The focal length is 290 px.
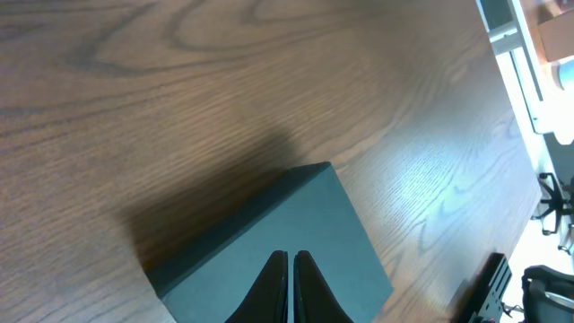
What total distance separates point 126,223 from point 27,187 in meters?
0.083

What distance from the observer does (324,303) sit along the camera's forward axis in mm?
61

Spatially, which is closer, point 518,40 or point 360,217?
point 360,217

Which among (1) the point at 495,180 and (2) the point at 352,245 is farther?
(1) the point at 495,180

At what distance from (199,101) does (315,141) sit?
0.165 m

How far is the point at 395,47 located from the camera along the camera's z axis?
0.534m

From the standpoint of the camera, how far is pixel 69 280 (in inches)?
9.97

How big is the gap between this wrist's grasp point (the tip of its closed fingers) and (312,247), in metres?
0.203

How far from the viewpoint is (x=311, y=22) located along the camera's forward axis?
431 mm

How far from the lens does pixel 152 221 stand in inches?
11.54

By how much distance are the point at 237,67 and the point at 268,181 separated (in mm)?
146

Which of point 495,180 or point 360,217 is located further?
point 495,180

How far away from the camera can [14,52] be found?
25.0 cm

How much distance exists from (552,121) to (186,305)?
3.813 feet

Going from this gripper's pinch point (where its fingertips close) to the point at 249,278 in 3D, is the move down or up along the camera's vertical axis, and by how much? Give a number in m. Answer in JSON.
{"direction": "down", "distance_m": 0.068}

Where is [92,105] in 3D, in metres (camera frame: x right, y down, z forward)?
(-0.188, -0.054, 0.276)

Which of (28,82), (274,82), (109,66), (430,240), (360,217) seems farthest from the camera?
(430,240)

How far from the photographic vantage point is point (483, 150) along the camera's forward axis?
67.2cm

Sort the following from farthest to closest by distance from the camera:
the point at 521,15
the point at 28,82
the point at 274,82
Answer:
the point at 521,15
the point at 274,82
the point at 28,82

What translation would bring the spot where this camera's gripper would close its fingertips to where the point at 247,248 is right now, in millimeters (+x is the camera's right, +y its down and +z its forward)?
(-35, 42, 159)

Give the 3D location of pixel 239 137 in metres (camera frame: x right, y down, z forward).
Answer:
(-0.060, -0.029, 0.352)

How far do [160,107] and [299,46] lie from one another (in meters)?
0.213

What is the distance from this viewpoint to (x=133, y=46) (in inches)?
11.80

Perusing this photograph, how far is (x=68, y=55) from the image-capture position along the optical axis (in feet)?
0.884

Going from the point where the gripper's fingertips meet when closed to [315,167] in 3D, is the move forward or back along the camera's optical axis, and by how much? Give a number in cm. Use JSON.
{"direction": "forward", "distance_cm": 22.6}

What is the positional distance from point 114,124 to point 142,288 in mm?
163

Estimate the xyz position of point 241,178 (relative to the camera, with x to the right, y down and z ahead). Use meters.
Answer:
(-0.057, 0.020, 0.348)
